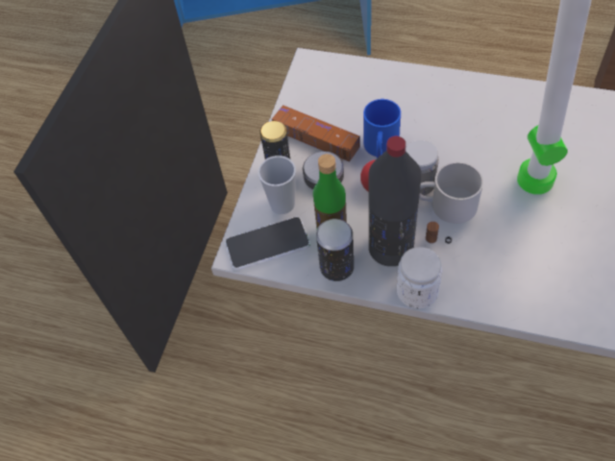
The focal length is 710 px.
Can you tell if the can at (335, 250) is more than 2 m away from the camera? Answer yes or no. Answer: no
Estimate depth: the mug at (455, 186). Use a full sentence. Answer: Along the camera's viewing axis, the mug at (455, 186) is 1.44 m out.
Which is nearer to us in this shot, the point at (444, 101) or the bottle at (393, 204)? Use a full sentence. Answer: The nearer to the camera, of the point at (444, 101) and the bottle at (393, 204), is the bottle at (393, 204).
